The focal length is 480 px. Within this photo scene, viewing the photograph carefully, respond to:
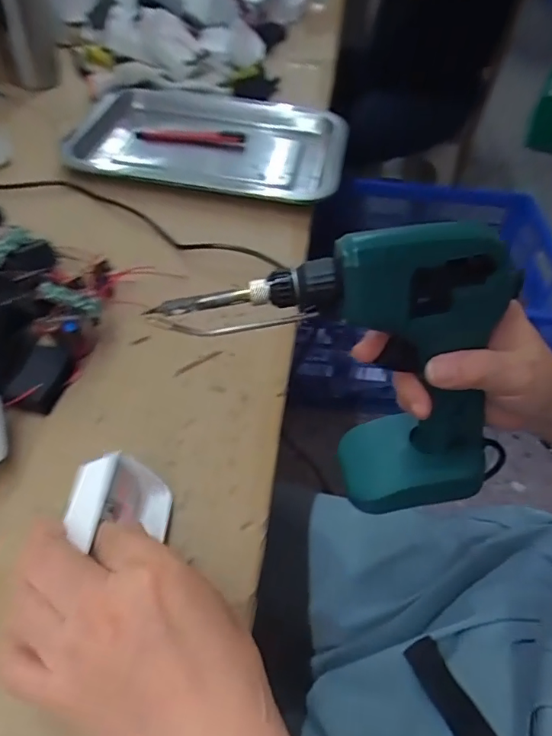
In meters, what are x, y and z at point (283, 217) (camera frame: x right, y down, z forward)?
(0.008, -0.156, 0.502)

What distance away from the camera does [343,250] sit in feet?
0.77

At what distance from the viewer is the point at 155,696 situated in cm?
18.3

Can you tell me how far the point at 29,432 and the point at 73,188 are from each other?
0.30 metres

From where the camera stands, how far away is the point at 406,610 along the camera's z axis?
42.7 cm

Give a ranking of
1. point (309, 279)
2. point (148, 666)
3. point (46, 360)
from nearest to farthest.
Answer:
point (148, 666) → point (309, 279) → point (46, 360)

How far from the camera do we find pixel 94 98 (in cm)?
65.8

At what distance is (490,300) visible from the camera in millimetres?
250

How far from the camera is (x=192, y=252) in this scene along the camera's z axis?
452 millimetres

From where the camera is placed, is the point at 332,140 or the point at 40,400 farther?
the point at 332,140

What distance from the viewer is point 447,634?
35.2cm

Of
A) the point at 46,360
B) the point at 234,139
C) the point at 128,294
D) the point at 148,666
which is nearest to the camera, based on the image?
the point at 148,666

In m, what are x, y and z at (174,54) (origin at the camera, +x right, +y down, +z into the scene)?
(-0.145, -0.450, 0.693)

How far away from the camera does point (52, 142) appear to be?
24.56 inches

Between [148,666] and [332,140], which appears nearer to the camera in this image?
[148,666]

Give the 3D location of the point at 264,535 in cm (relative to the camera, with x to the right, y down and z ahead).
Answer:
(-0.7, 10.2, 29.6)

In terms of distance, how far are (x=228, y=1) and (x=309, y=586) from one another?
32.51 inches

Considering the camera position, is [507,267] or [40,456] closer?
[507,267]

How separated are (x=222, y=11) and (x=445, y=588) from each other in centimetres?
85.8

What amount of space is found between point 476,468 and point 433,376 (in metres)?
0.09

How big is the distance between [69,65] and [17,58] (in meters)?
0.07

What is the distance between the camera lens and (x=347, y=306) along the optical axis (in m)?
0.25

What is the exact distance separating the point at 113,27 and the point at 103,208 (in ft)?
1.34
